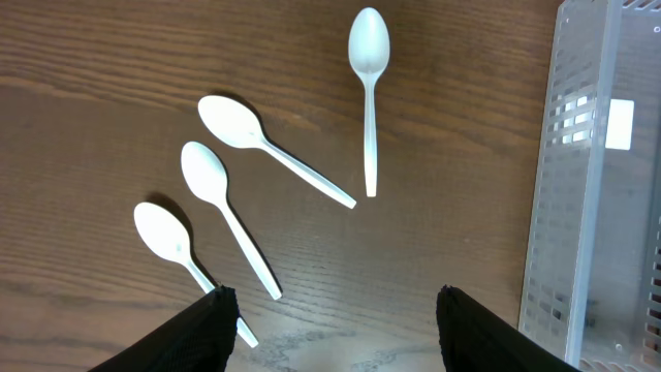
the white basket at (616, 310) side relative to gripper (left/right): Right
shift to point the jaws at the white spoon at (368, 36): 3.2 centimeters to the right, then 6.1 centimeters up
forward reach from the gripper tips to the white basket: 15.2 centimeters
Own-frame vertical fingertip shift toward the white basket: Down
fingertip plane to the white spoon at (368, 36): 25.7 centimeters
